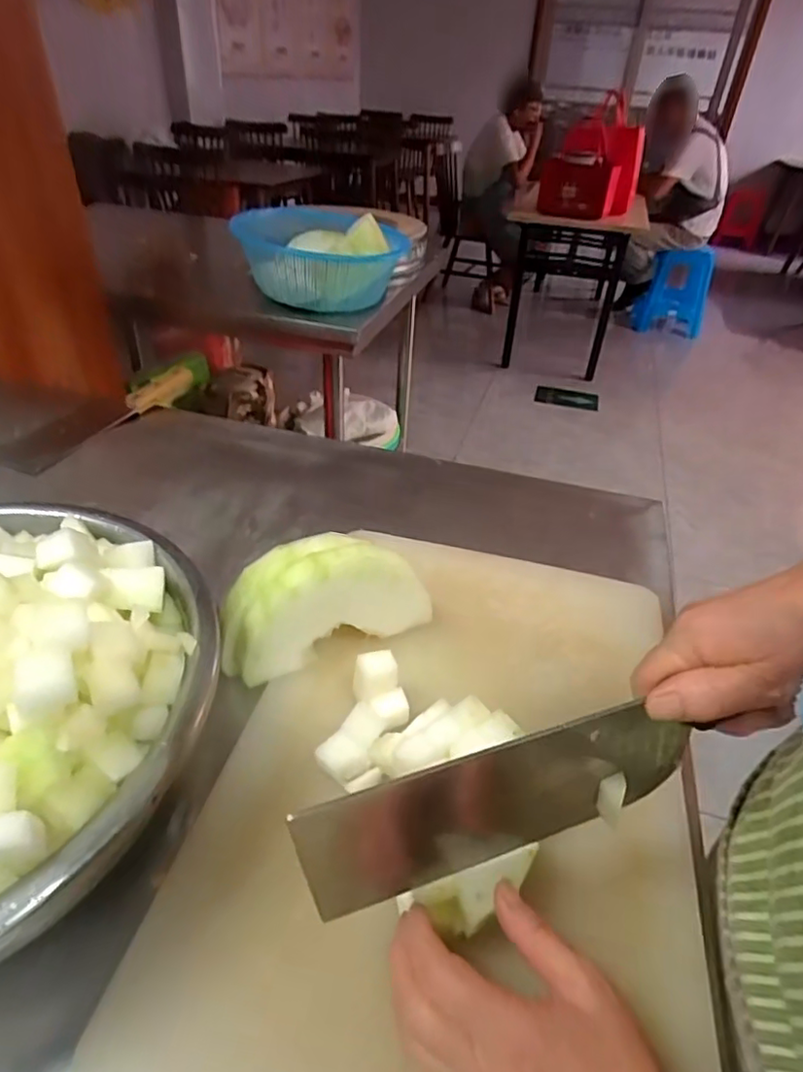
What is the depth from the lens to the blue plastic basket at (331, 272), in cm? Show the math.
Opposite edges: (229, 226), (411, 247)
Real size across the view: about 39.4 cm
Size in the image = sqrt((411 - 229)^2 + (247 - 226)^2) = 183 px
Focal length: about 600 px
Depth = focal length * real size / size in the image = 600 * 39.4 / 183 = 129.2 cm
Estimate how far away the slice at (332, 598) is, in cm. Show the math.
Opposite edges: (221, 665), (426, 590)
Real size across the view: about 18.0 cm
Size in the image = sqrt((426 - 221)^2 + (665 - 590)^2) = 218 px
Depth = focal length * real size / size in the image = 600 * 18.0 / 218 = 49.5 cm
